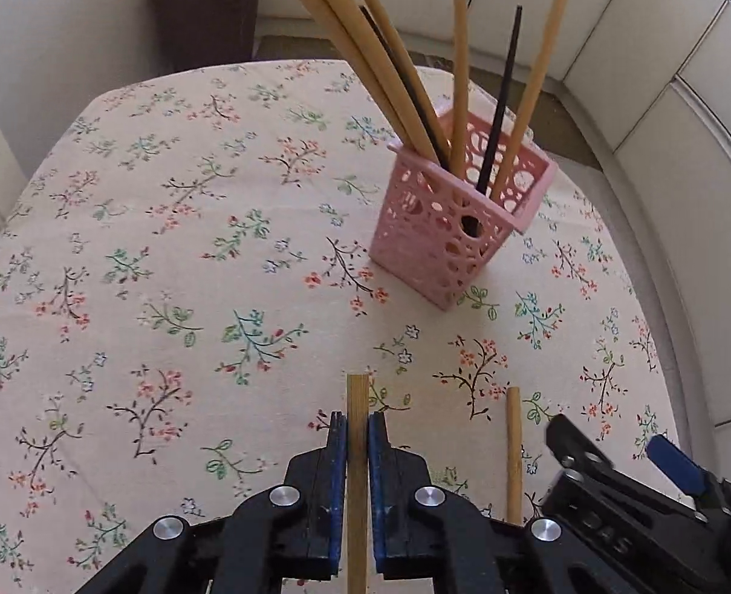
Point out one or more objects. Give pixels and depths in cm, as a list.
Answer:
- pink holder (457,222): 18.8 cm
- wooden chopstick (357,519): 11.3 cm

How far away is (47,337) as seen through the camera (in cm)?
18.5

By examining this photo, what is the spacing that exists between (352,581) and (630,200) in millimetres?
1059

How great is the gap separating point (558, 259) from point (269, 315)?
0.25 meters

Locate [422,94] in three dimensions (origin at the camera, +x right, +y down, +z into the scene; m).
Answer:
(0.026, -0.092, 0.150)

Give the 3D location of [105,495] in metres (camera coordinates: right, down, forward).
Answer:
(-0.150, 0.109, 0.152)

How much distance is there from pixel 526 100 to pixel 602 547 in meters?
0.22

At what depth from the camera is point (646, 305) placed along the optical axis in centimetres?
68.9

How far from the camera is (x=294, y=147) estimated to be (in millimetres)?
298

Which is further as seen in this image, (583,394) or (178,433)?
(583,394)

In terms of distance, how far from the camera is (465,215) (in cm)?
18.2

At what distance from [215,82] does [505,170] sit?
0.31 metres

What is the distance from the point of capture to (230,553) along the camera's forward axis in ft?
0.16

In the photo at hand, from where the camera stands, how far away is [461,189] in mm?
166

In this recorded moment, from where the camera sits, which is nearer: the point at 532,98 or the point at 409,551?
the point at 409,551

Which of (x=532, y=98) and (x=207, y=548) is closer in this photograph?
(x=207, y=548)

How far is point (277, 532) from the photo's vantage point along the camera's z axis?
2.43 inches

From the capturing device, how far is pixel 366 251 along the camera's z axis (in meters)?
0.26
